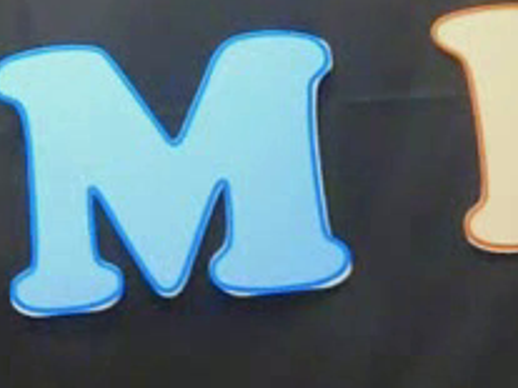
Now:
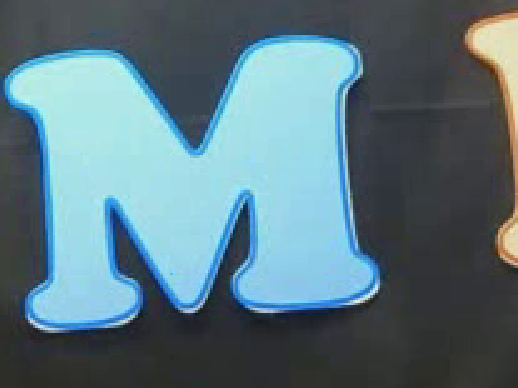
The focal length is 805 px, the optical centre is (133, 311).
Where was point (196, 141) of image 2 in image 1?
[174, 132]
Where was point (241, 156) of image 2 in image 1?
[217, 146]
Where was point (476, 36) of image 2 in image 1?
[442, 30]
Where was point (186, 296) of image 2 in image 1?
[165, 281]
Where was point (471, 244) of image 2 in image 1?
[439, 228]
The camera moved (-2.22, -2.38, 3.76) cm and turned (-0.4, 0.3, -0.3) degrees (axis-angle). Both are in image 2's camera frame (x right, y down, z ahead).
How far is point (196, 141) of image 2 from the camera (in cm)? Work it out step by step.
Match in image 1: (174, 132)
Lens distortion: too large to triangulate
Depth by eye ≈ 70.5 cm
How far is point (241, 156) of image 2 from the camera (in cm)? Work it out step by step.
Match in image 1: (217, 146)
Lens distortion: too large to triangulate
Depth by eye ≈ 70.0 cm
